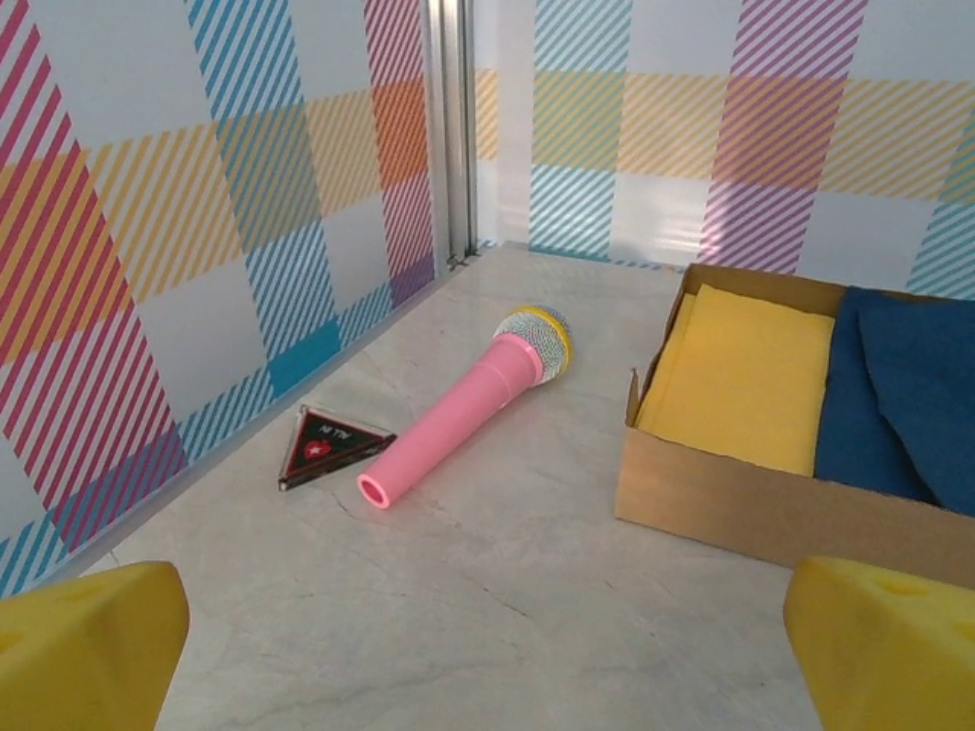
Input: 0.42 m forward along the gripper axis — would that still leave it short of the pink toy microphone at column 529, row 351?
Output: no
Input: L/R offset to the cardboard box at column 773, row 517 from the tips? In m, please.
Output: right by 0.125 m
Input: Need the left-right offset of the black triangle at column 329, row 442 wrt the fingertips. In m, please.
Output: left by 0.085 m
Input: The pink toy microphone at column 529, row 351 sits on which side of the fingers, left or right?
Output: right
